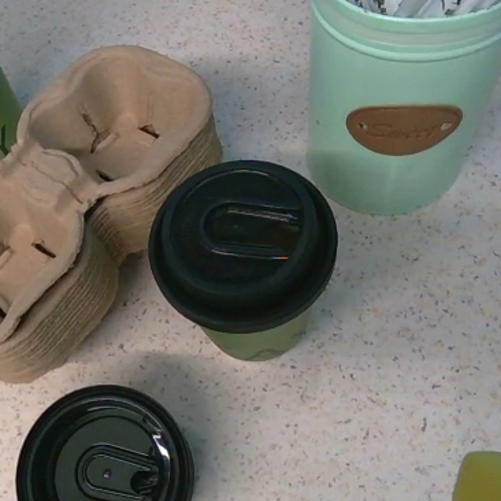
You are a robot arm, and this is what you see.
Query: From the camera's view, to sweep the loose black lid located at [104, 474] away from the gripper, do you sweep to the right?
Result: no
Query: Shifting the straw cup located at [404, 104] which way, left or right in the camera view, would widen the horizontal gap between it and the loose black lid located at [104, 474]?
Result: right
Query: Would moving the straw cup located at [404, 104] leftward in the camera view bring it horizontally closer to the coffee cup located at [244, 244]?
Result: yes
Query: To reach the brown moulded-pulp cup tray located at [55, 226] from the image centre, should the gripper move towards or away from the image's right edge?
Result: away from
